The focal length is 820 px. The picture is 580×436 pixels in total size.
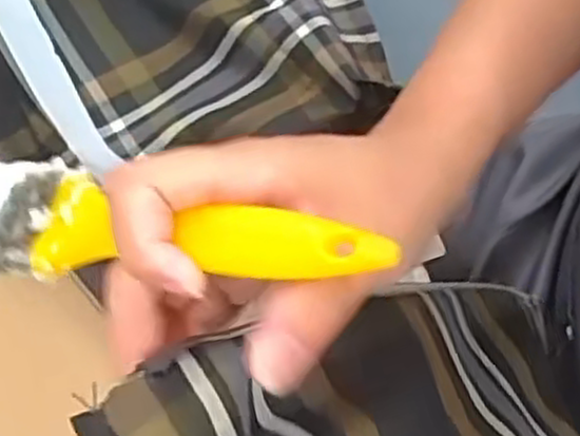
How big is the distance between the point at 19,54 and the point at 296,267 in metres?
0.27

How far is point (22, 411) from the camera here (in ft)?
1.56

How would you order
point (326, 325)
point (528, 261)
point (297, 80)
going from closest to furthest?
1. point (326, 325)
2. point (297, 80)
3. point (528, 261)

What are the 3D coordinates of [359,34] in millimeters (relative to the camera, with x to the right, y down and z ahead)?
(39, -103, 459)

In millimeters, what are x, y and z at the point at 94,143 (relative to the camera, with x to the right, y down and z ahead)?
(-101, -39, 434)

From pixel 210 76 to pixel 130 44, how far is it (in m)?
0.05

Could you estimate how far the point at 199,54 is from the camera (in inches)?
17.68

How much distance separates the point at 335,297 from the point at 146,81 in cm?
25.9

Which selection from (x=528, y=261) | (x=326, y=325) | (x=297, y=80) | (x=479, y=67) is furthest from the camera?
(x=528, y=261)

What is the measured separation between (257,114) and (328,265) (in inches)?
8.31

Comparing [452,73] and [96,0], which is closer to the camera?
[452,73]

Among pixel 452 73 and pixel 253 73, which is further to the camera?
pixel 253 73

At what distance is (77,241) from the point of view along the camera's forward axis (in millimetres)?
263

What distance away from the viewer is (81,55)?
0.45 m

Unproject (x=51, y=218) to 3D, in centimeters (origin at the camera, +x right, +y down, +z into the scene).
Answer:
(-7.6, 0.0, 26.7)

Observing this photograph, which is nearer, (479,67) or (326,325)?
(326,325)

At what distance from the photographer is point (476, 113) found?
29.8cm

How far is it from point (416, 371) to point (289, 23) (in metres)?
0.20

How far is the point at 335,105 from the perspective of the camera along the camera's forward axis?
414 millimetres

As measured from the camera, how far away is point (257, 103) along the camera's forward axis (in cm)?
42.9

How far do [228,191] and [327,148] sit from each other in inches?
1.55

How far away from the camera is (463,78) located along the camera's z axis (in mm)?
307

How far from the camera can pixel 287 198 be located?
252 millimetres
